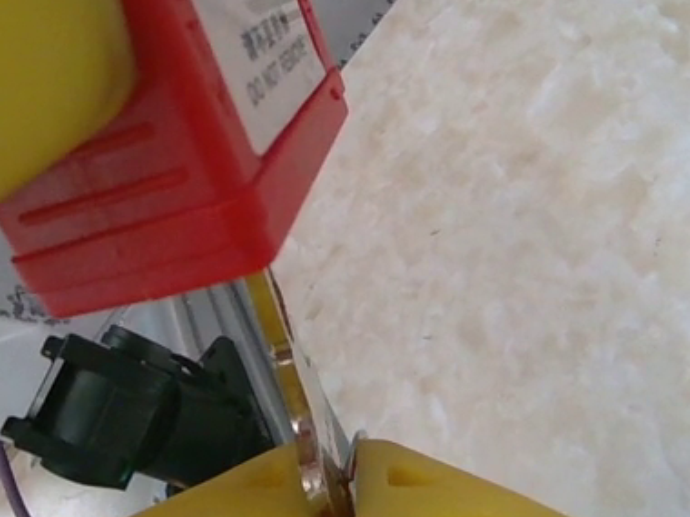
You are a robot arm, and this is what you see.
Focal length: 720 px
**Is the surface at (351,483) set back farther from the camera than the surface at (451,80)?
Options: No | Yes**
No

**Which sits further from the lens, the surface at (62,245) or the surface at (658,467)?
Options: the surface at (62,245) | the surface at (658,467)**
the surface at (658,467)

**Say the depth of the surface at (581,171).
Options: 6.5 cm | 21.4 cm | 38.8 cm | 11.8 cm**
38.8 cm

**Tell me the distance from the viewpoint to the surface at (678,327).
Options: 31.1 cm | 14.6 cm | 21.3 cm | 45.5 cm**
31.1 cm

